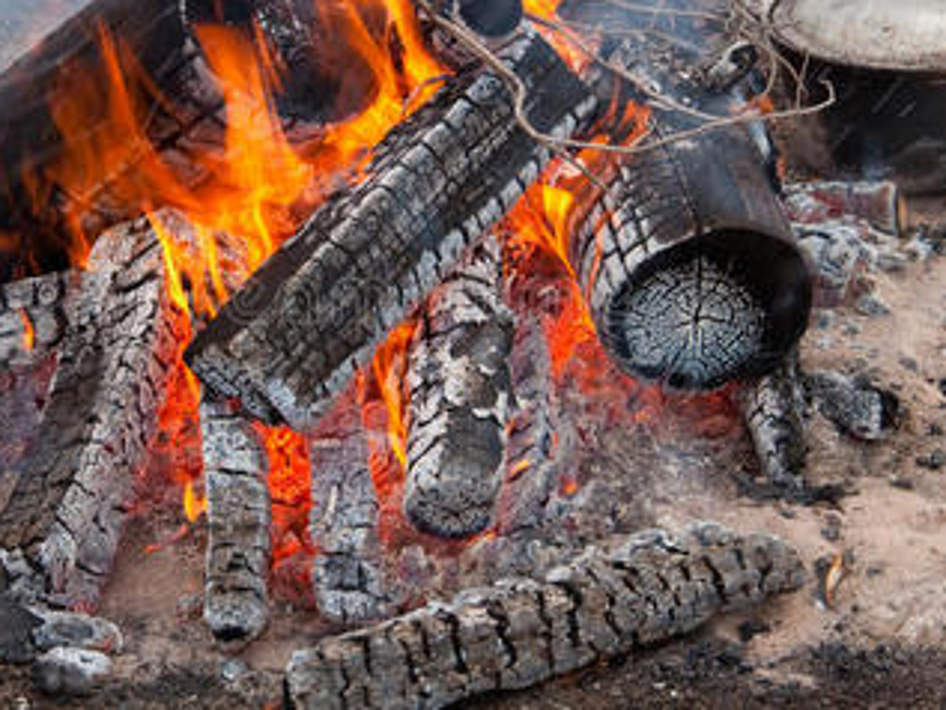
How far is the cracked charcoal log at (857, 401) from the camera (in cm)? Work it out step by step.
Edge pixels: (802, 379), (896, 426)
True span ≈ 38.9 cm
Span in the image = √((896 - 802)² + (426 - 379)²) = 105 px
Focal length ≈ 1050 px
Depth = focal length × true span / span in the image = 1050 × 38.9 / 105 = 389.0 cm
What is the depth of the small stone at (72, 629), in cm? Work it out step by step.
Edge pixels: (32, 632), (122, 634)
True span ≈ 26.6 cm
Span in the image = √((122 - 32)² + (634 - 632)²) = 90 px
Depth = focal length × true span / span in the image = 1050 × 26.6 / 90 = 310.3 cm
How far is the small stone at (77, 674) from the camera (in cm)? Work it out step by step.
Edge pixels: (33, 669), (110, 673)
True span ≈ 21.1 cm
Span in the image = √((110 - 33)² + (673 - 669)²) = 77 px
Depth = focal length × true span / span in the image = 1050 × 21.1 / 77 = 287.7 cm
